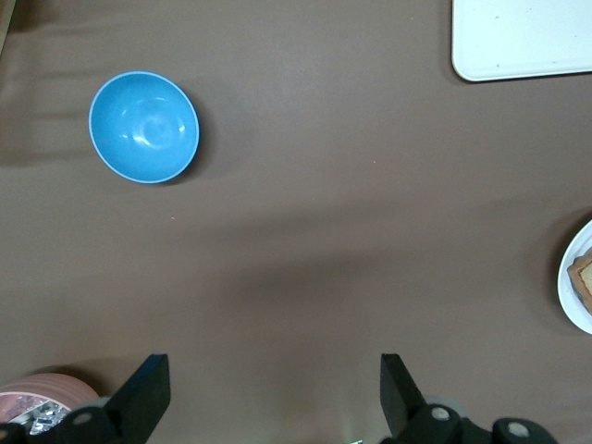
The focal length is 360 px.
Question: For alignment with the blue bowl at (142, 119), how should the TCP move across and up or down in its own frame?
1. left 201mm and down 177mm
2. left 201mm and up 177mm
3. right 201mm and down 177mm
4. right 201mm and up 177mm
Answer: 2

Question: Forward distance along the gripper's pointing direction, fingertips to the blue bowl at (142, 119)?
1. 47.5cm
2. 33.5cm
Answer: 2

